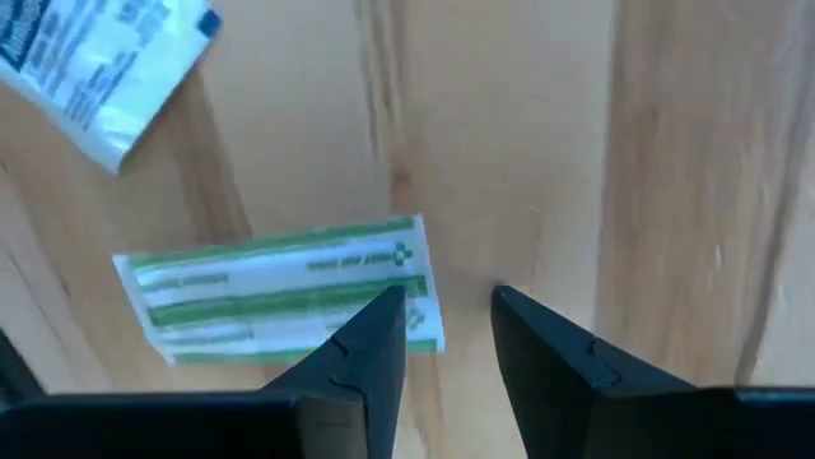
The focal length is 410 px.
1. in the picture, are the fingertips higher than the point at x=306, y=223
no
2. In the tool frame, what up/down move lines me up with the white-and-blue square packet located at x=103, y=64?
2.3 inches up
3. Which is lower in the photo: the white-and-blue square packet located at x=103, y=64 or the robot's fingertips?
the robot's fingertips
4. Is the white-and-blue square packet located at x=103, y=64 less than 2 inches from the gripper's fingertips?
no
